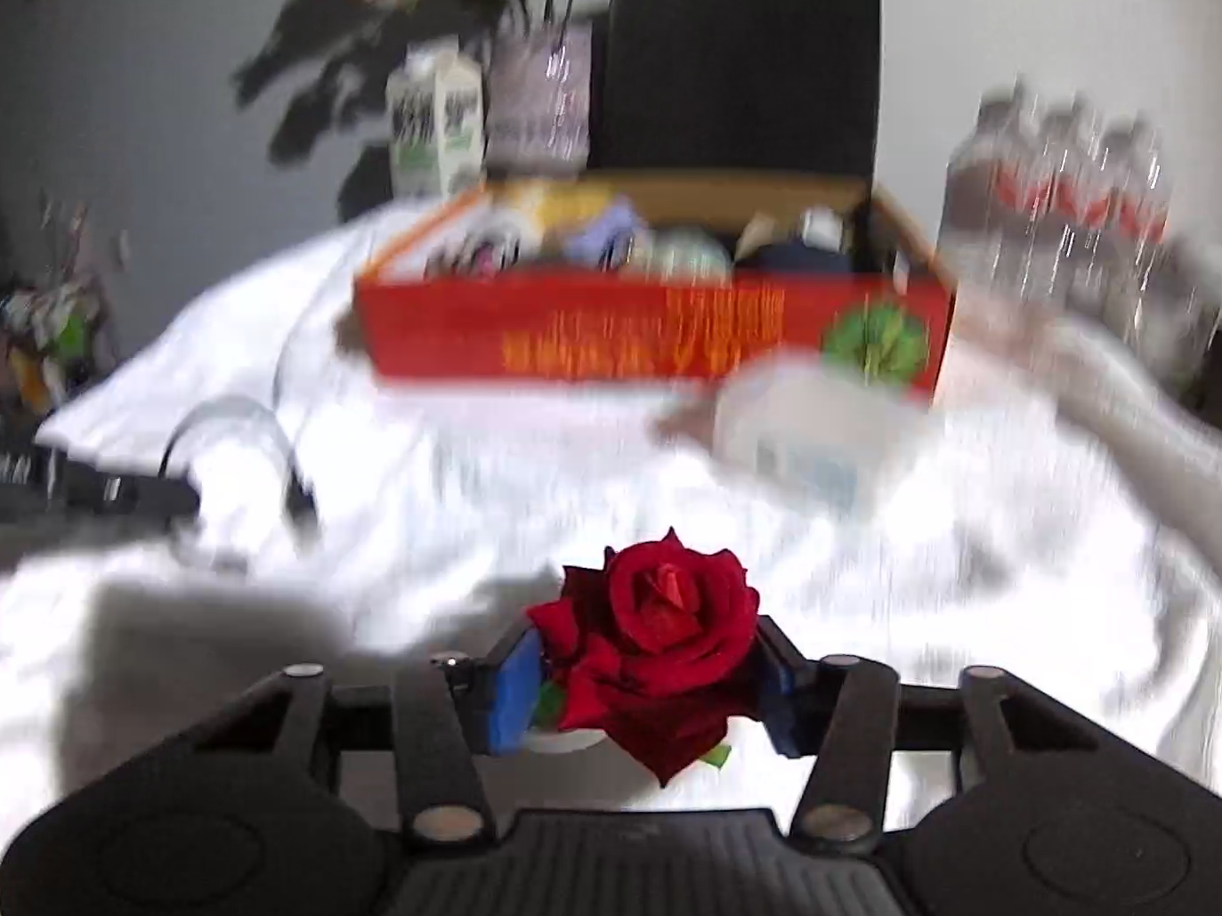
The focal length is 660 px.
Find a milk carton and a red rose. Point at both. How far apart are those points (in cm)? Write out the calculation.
Milk carton: pixel (432, 93), depth ≈ 53.1 cm
Red rose: pixel (651, 636), depth ≈ 12.4 cm
Gap in the image plane ≈ 44.0 cm
Depth gap = 53.1 - 12.4 = 40.7 cm
Distance = √(gap in the image plane² + depth gap²) = √(44.0² + 40.7²) = 59.9 cm
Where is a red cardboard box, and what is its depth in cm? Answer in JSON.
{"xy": [512, 327], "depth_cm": 33.3}
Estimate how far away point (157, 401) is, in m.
0.35
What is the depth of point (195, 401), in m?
0.36
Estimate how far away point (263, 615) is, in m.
0.21
